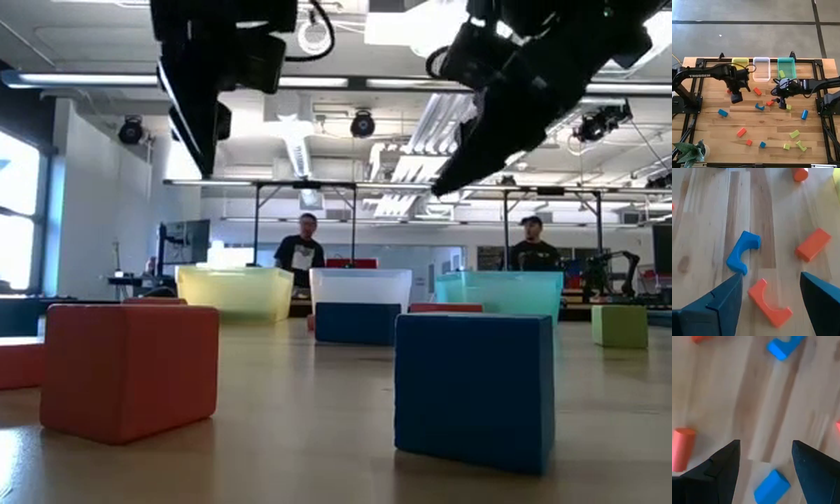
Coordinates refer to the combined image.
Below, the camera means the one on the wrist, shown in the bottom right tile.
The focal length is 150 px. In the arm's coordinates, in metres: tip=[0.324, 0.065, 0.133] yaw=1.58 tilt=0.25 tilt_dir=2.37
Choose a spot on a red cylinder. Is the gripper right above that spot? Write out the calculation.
Red cylinder: at (681, 449)
Spot straight below the gripper: (746, 418)
Offset right in the image ≈ -0.097 m
Offset up in the image ≈ -0.037 m
Image right, in the arm's axes = (cos(yaw), sin(yaw)) = (cos(1.58), sin(1.58)) = (-0.009, 1.000)
Image up, in the arm's axes = (-sin(yaw), cos(yaw)) = (-1.000, -0.009)
Move = offset right · image right + offset up · image up = -0.097 · (-0.009, 1.000) + (-0.037) · (-1.000, -0.009) = (0.038, -0.097) m
New position = tip + move = (0.324, 0.065) + (0.038, -0.097) = (0.362, -0.032) m
Distance to move = √(0.038² + (-0.097)²) = 0.104 m
Lined up (within 0.02 m)? 0.104 ≥ 0.02, so no
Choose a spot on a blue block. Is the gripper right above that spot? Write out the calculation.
Blue block: at (771, 485)
Spot straight below the gripper: (746, 418)
Offset right in the image ≈ 0.038 m
Offset up in the image ≈ -0.112 m
Image right, in the arm's axes = (cos(yaw), sin(yaw)) = (cos(1.58), sin(1.58)) = (-0.009, 1.000)
Image up, in the arm's axes = (-sin(yaw), cos(yaw)) = (-1.000, -0.009)
Move = offset right · image right + offset up · image up = 0.038 · (-0.009, 1.000) + (-0.112) · (-1.000, -0.009) = (0.112, 0.039) m
New position = tip + move = (0.324, 0.065) + (0.112, 0.039) = (0.436, 0.104) m
Distance to move = √(0.112² + 0.039²) = 0.119 m
Lined up (within 0.02 m)? 0.119 ≥ 0.02, so no
